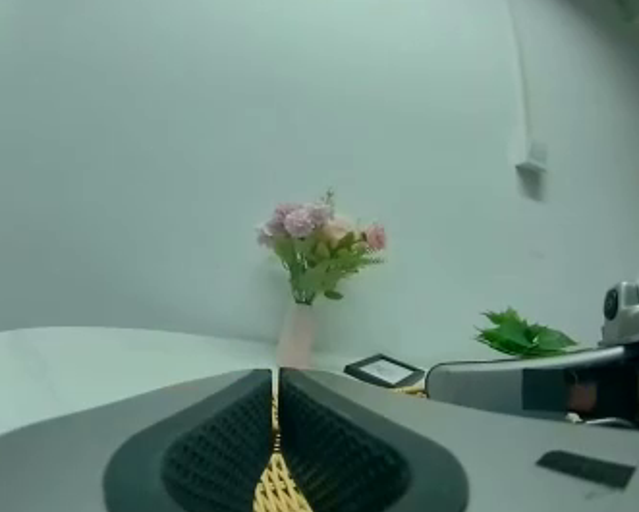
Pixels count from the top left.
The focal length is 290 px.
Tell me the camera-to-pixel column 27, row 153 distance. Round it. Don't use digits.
Fifty-four centimetres.
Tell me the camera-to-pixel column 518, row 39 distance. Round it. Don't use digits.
Seventy-six centimetres.
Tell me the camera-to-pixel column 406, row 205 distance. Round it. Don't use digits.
Seventy centimetres.
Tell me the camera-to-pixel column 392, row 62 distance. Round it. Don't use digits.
Sixty-nine centimetres.
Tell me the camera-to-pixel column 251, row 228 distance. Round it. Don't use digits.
Sixty-four centimetres.
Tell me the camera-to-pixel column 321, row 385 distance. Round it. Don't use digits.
Ten centimetres.
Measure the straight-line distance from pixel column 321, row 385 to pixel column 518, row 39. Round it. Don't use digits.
One hundred twenty-two centimetres.
